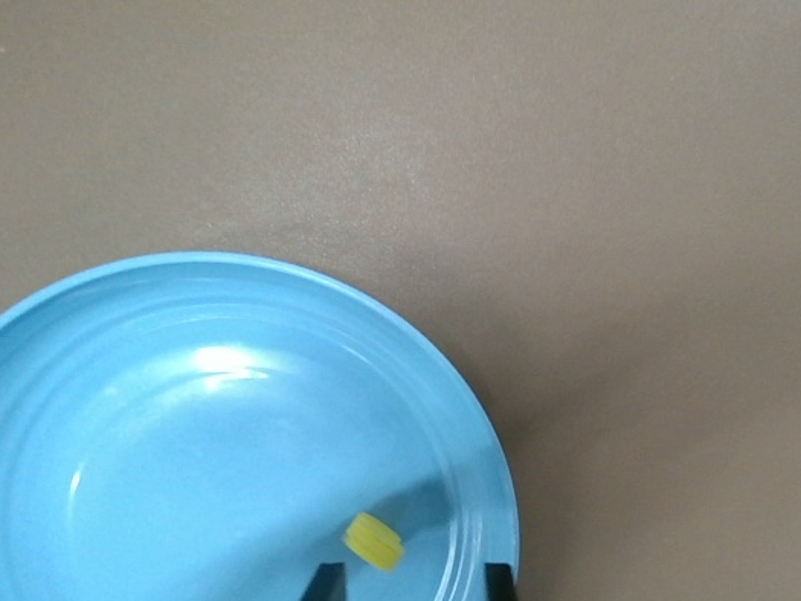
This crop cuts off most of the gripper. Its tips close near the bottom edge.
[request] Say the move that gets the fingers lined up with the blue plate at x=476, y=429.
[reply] 19 millimetres right and 40 millimetres up
